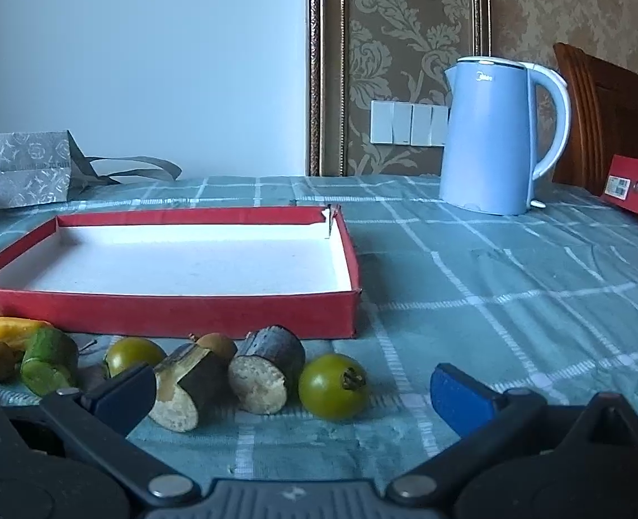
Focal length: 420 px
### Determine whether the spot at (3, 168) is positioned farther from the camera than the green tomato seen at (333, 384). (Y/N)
Y

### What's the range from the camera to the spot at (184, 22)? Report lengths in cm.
It's 72.5 cm away.

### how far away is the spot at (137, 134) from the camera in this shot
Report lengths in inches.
31.4 in or so.

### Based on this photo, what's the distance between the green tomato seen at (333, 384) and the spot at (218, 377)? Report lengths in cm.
That's roughly 5.7 cm.

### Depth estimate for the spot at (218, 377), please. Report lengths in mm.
It's 197 mm away.

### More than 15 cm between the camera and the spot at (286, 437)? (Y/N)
Y

